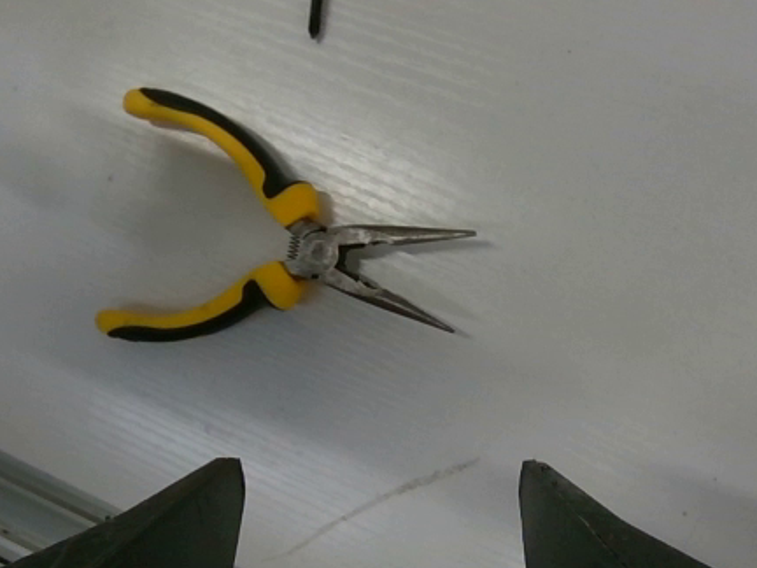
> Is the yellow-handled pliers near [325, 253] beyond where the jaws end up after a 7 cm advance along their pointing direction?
Yes.
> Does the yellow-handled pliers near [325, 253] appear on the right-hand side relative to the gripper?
No.
